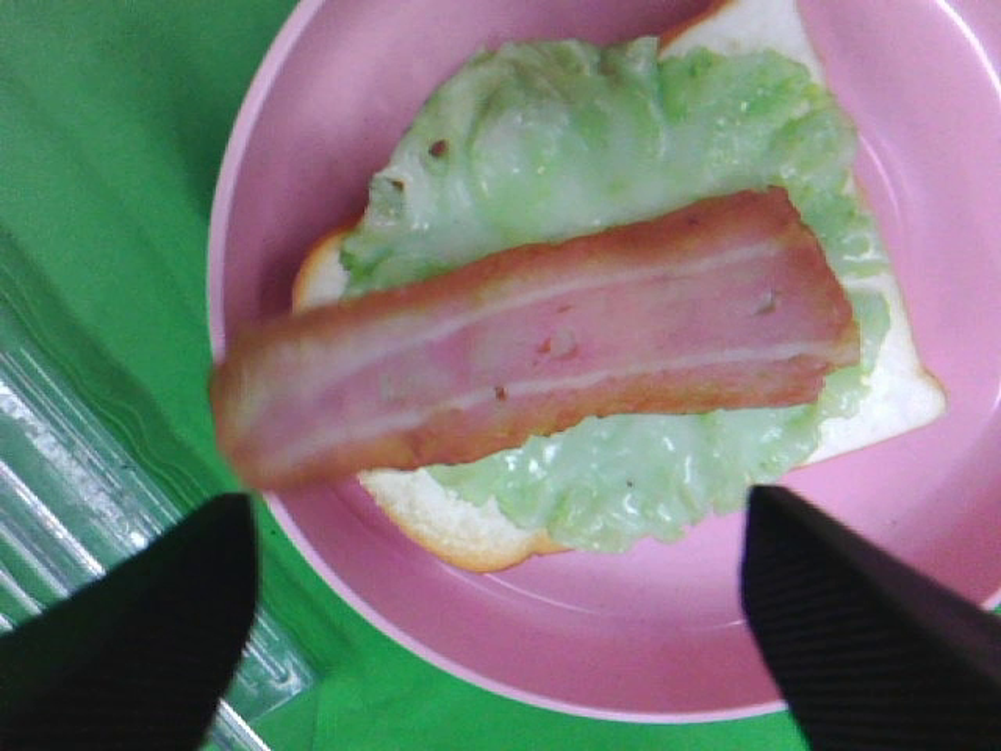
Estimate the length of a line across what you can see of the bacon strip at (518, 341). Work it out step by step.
Real size ≈ 12.6 cm
Edge pixels: (212, 395), (839, 286)
Apparent size = √((839 - 212)² + (395 - 286)²) = 636 px
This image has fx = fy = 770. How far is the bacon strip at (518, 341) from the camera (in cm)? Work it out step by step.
Depth = focal length · real size / apparent size = 770 · 12.6 / 636 = 15.3 cm
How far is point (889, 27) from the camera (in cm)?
16.8
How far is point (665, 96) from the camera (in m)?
0.16
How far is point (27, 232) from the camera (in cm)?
19.4
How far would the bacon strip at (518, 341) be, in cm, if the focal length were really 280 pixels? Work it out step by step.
Depth = focal length · real size / apparent size = 280 · 12.6 / 636 = 5.5 cm
